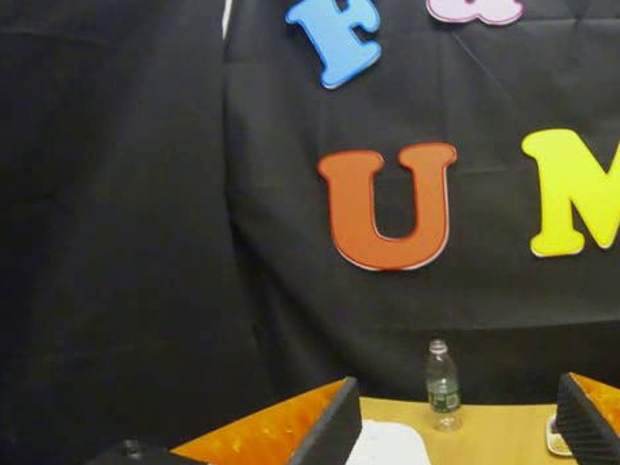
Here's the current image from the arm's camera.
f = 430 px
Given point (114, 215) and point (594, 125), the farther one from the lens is point (114, 215).
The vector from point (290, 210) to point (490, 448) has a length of 718 millimeters.
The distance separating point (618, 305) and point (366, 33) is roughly 933 millimeters.
